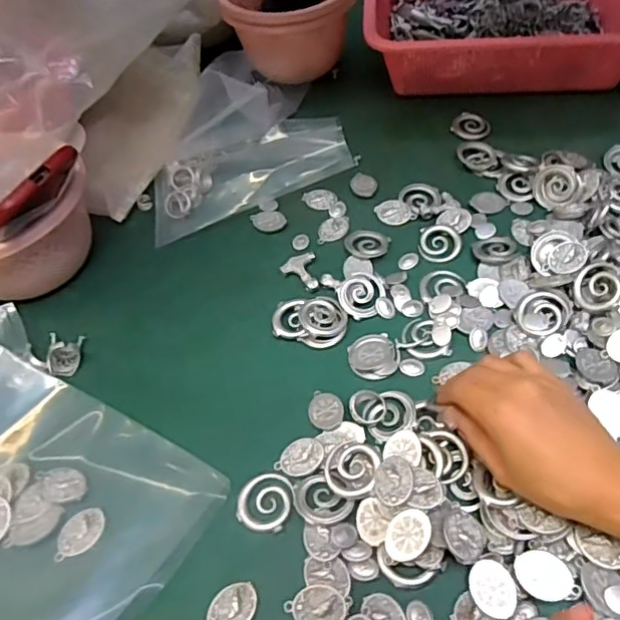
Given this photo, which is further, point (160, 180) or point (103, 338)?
point (160, 180)

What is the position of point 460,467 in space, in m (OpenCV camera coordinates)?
(0.101, 0.105, 0.375)

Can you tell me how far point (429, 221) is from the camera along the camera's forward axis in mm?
513

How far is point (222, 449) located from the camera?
1.341 ft

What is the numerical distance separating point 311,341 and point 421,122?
0.962 feet

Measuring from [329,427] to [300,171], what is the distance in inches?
9.46

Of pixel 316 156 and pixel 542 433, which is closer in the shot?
pixel 542 433

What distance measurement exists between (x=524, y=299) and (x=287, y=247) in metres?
0.211

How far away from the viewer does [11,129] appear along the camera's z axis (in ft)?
1.691

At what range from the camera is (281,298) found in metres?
0.487

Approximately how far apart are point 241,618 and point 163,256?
1.027 ft

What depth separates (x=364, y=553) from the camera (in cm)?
35.7

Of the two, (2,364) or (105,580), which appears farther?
(2,364)

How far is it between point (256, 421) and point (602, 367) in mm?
252

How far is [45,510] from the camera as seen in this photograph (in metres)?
0.401

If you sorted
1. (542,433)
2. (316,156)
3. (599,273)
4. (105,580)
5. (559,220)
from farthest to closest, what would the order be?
(316,156), (559,220), (599,273), (105,580), (542,433)

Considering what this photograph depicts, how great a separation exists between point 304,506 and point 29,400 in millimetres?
240

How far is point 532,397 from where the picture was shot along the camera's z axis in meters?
0.315

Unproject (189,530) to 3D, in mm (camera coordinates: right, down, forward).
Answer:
(-77, 142, 377)

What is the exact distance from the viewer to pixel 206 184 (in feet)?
1.886

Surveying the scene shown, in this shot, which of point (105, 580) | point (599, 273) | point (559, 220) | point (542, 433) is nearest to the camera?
point (542, 433)

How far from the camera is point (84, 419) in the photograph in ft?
1.444

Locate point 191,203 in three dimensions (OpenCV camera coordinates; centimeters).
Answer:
(-11.3, -10.2, 56.0)
